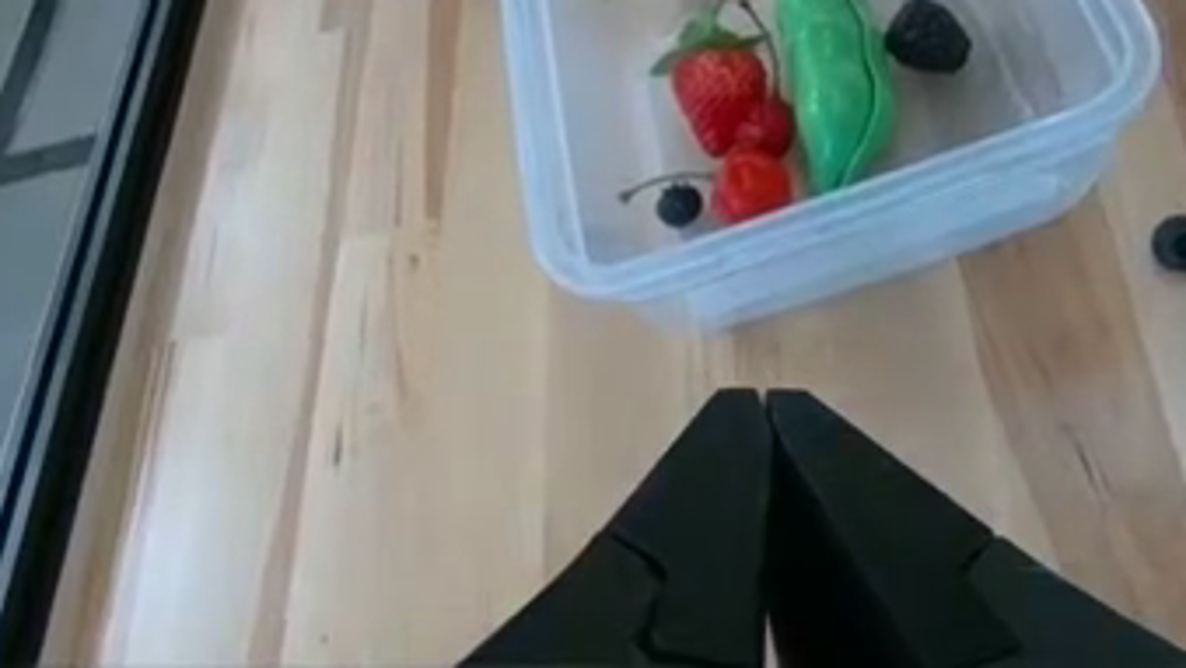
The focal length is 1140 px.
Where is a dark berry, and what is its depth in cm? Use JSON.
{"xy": [928, 43], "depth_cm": 36.0}
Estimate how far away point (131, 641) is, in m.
0.358
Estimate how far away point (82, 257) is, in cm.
44.9
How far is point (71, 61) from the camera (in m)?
2.271
